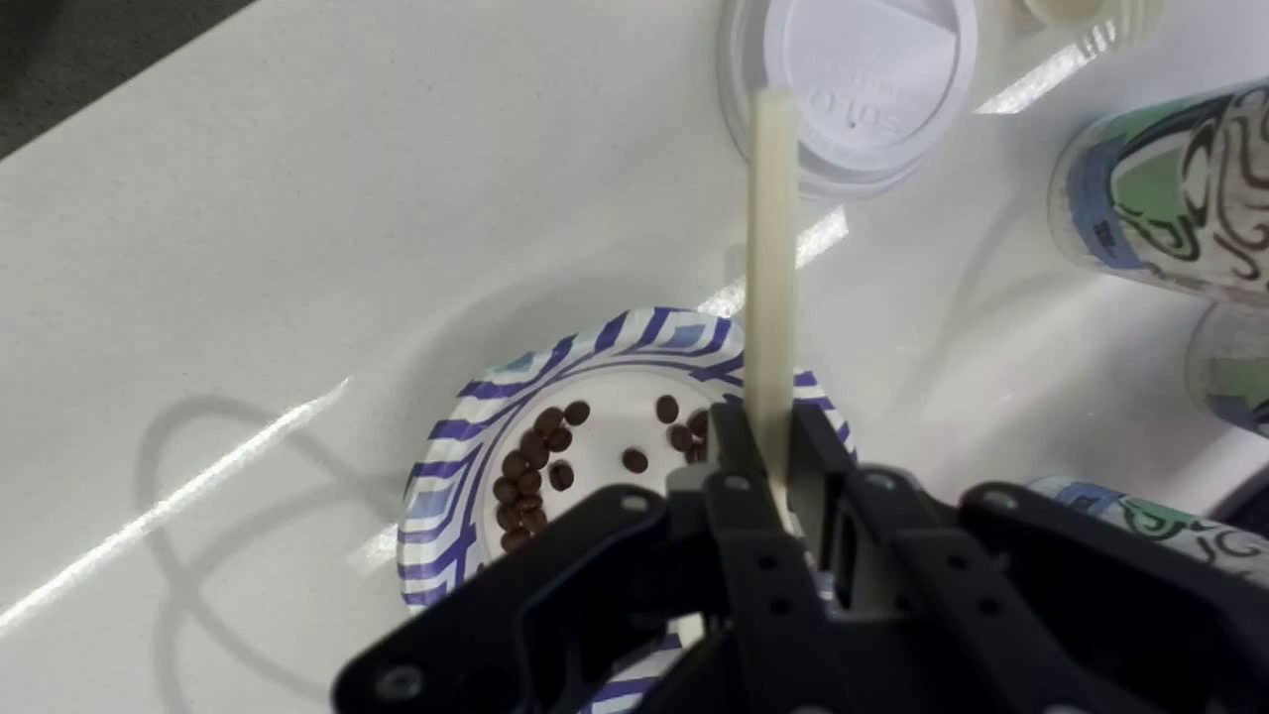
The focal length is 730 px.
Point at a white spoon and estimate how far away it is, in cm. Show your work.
Position in the image: (771, 248)
Edge pixels: (745, 300), (795, 301)
Size in pixels = sqrt((795 - 745)^2 + (301 - 300)^2) = 50 px
True size: about 1.1 cm
Depth = focal length * true size / size in pixels = 730 * 1.1 / 50 = 16.1 cm
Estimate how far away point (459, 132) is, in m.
0.22
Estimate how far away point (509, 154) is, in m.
0.22
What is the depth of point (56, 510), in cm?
21.2
